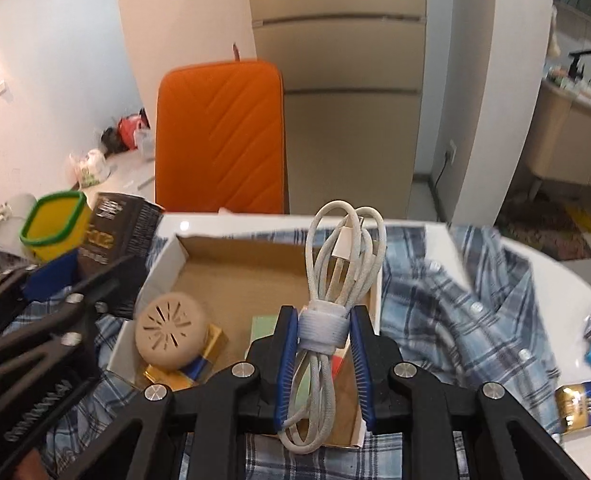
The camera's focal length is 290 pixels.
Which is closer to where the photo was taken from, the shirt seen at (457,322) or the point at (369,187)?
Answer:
The shirt seen at (457,322)
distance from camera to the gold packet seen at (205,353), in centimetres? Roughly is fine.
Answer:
25 cm
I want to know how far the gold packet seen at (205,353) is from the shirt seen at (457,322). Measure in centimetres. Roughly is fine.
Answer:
24 cm
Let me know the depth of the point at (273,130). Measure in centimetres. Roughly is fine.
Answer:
49 cm
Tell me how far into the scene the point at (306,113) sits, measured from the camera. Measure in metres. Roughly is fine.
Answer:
0.90 m
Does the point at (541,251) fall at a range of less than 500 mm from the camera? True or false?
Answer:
False
